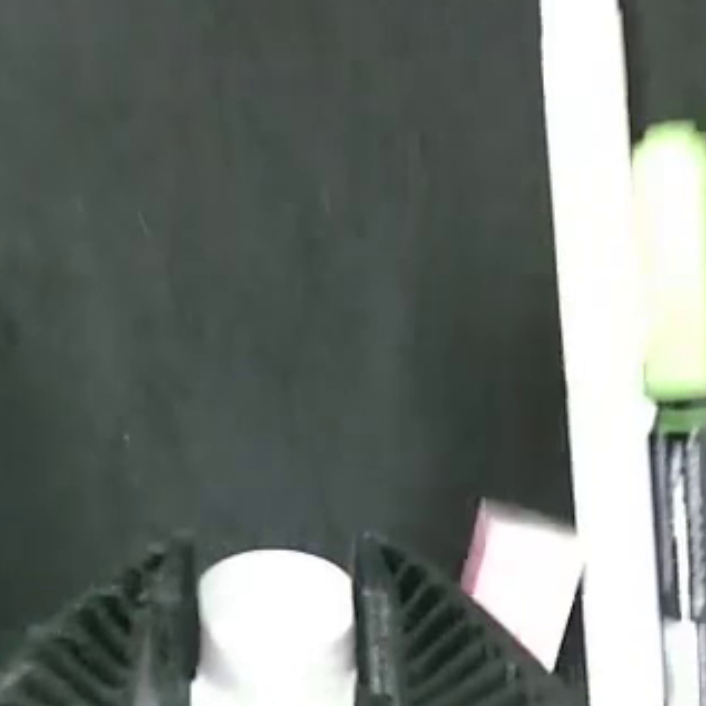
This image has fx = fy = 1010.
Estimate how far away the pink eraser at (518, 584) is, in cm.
16.8
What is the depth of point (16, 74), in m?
0.17
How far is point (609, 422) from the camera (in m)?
0.17
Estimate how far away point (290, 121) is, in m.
0.17
